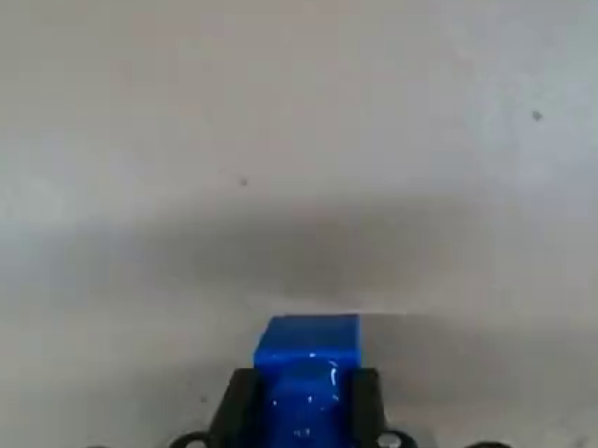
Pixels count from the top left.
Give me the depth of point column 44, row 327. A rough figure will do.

217 millimeters.

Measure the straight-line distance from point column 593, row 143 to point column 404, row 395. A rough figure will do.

106 millimeters.

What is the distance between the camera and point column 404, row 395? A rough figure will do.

192 millimeters.

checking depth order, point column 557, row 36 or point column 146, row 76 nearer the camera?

Point column 557, row 36.

